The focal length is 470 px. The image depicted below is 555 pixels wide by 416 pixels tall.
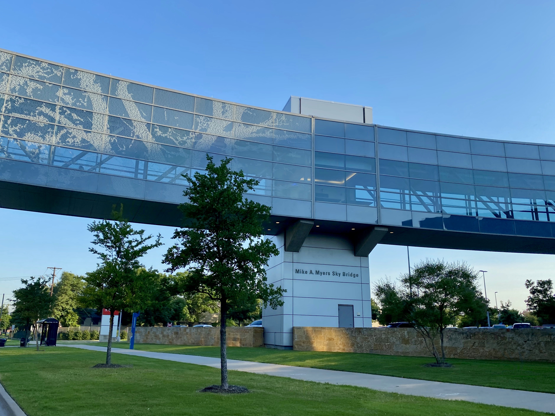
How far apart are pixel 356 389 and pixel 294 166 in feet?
70.1

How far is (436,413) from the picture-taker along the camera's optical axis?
9.07 meters

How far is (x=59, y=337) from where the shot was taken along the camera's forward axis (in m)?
63.7

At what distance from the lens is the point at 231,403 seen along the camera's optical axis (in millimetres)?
9832

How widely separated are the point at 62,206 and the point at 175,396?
872 inches

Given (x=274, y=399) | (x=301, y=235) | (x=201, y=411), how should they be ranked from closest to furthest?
(x=201, y=411) < (x=274, y=399) < (x=301, y=235)

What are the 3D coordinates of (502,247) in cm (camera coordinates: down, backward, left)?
(320, -3809, -1809)

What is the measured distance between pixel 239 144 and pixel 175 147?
4.34 meters

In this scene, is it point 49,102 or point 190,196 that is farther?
point 49,102

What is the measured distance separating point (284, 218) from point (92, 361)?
1511 cm

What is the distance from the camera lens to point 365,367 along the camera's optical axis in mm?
19730

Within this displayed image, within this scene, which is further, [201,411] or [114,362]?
[114,362]

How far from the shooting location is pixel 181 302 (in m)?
76.3

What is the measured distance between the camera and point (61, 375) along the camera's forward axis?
15.0m

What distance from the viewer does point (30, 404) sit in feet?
30.6

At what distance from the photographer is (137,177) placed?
2793cm

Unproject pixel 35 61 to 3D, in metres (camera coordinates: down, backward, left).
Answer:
(-8.52, -27.15, 14.12)

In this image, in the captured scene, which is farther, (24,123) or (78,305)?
(24,123)

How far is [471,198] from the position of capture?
1340 inches

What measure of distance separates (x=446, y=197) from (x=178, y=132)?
19.2 m

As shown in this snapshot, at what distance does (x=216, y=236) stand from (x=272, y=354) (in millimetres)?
16858

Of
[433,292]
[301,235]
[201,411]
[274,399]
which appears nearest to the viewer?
[201,411]

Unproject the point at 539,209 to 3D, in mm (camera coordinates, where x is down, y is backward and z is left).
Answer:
(141, -34390, -19015)
